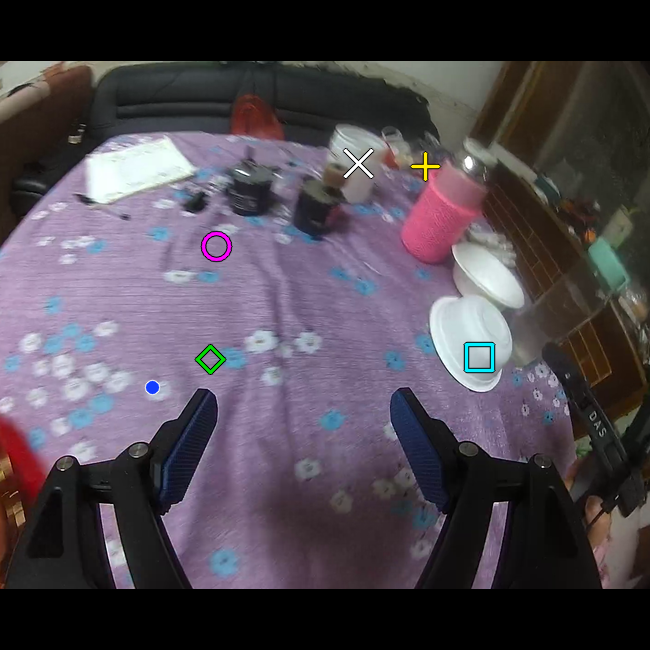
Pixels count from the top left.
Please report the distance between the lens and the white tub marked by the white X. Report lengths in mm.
That's 354mm.
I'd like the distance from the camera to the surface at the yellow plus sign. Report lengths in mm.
Maybe 946mm.
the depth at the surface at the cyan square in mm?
It's 269mm away.
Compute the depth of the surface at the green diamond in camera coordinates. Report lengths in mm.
About 223mm.
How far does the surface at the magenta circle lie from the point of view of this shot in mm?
The camera is 293mm from the surface at the magenta circle.
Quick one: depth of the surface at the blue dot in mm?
About 194mm from the camera.
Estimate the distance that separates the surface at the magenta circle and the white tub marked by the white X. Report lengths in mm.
Estimated: 231mm.
